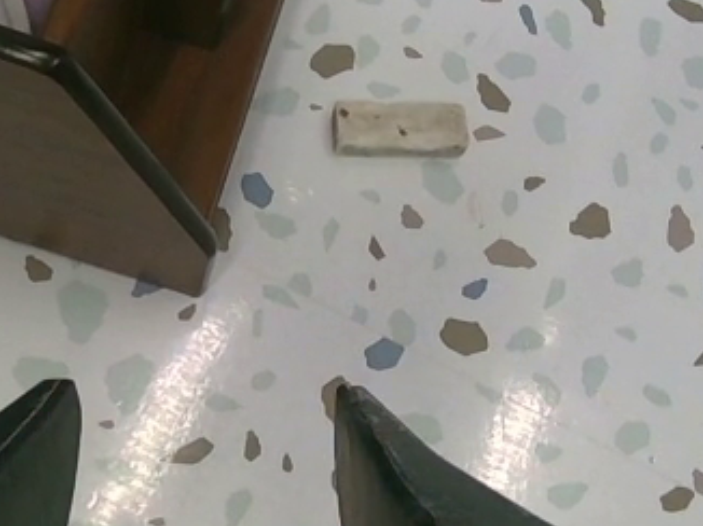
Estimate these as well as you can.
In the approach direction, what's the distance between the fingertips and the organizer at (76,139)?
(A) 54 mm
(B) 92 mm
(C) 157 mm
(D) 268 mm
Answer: (B) 92 mm
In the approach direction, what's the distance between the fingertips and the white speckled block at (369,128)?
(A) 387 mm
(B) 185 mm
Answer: (B) 185 mm
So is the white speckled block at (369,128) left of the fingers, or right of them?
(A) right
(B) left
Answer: (A) right
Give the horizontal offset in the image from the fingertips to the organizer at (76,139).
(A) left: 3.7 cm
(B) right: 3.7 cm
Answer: (A) left: 3.7 cm
